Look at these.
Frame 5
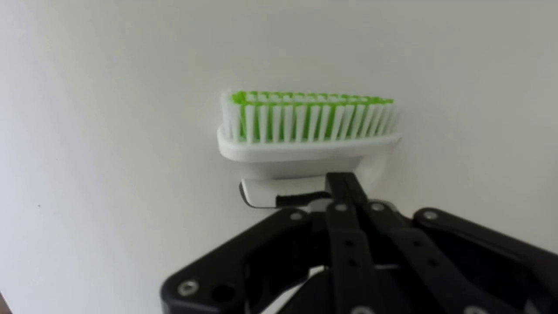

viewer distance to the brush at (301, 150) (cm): 16.5
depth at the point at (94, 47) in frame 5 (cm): 16.3
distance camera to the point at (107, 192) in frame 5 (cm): 18.2
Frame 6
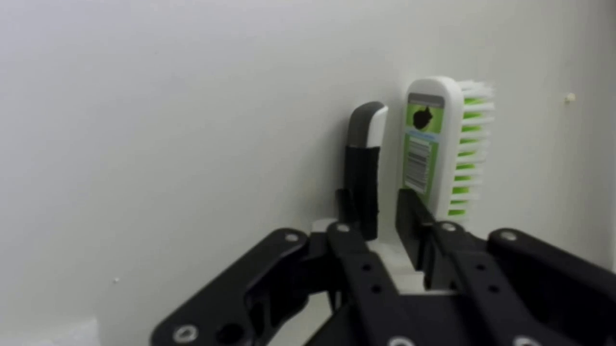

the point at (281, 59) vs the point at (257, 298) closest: point at (257, 298)
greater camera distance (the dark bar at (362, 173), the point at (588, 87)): point at (588, 87)
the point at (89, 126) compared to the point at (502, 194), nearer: point at (89, 126)
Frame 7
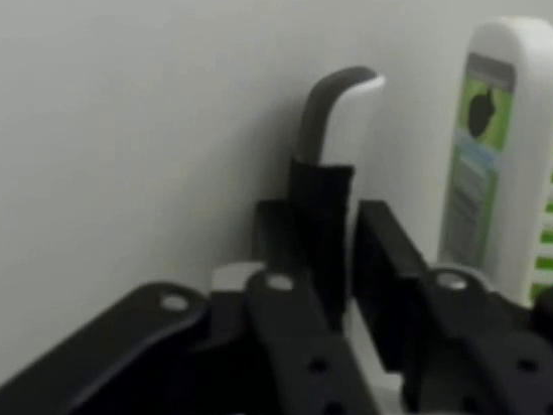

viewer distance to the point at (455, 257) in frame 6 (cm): 10.2
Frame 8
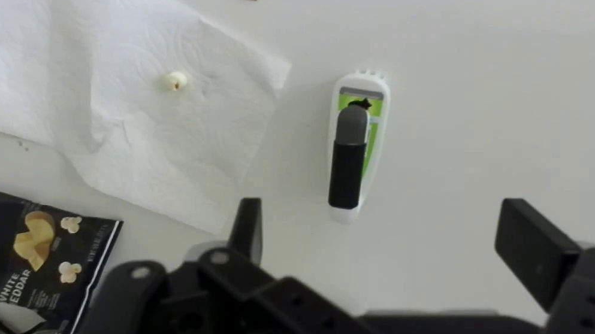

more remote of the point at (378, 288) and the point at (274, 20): point at (378, 288)
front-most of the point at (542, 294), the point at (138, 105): point at (542, 294)
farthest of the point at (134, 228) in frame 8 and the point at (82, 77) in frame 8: point at (134, 228) in frame 8
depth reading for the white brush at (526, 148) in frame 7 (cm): 15.5
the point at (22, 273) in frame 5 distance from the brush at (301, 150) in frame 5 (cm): 17.3
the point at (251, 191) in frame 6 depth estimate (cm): 15.7
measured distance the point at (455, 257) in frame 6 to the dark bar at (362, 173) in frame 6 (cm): 7.3
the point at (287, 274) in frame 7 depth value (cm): 13.4
